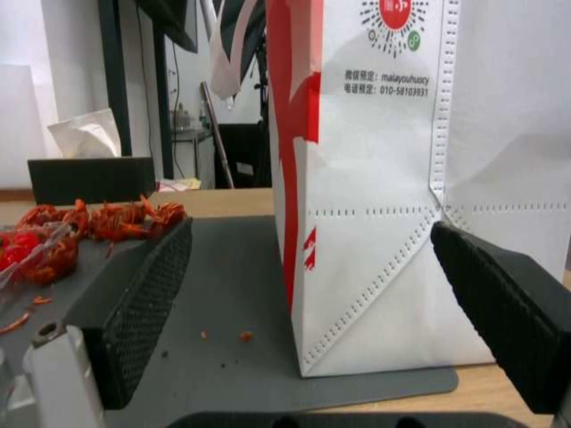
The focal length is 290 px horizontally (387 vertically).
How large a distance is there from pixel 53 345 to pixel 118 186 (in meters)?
0.690

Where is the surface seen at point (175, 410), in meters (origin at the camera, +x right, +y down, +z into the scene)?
(-0.077, 0.099, 0.195)

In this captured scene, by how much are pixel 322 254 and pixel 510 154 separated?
0.398 feet

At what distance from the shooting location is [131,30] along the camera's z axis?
35.29 inches

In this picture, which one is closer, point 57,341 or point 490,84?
point 57,341

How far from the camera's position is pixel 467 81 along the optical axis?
0.170 meters

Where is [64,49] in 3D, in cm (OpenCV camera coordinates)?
(-56.7, -31.3, 72.4)

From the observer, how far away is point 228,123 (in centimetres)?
261.6

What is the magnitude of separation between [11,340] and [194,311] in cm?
15.8

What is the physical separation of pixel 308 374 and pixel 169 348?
0.401 ft

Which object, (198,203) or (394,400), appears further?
(198,203)

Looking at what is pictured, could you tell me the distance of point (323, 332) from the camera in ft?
0.632

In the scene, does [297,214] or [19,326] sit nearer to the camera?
[297,214]

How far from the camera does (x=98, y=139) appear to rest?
661mm

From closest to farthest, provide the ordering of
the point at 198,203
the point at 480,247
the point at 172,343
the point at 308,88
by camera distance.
the point at 480,247 → the point at 308,88 → the point at 172,343 → the point at 198,203

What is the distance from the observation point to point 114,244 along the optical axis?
432mm

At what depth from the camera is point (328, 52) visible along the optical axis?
161mm

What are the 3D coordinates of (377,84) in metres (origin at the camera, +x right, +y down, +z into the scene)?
(0.050, -0.056, 0.166)

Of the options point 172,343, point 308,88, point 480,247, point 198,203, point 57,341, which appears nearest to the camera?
point 57,341

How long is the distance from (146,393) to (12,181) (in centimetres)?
75.4

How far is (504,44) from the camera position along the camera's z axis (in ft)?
0.542

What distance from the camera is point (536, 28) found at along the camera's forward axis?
0.531ft

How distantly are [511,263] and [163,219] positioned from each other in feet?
1.557
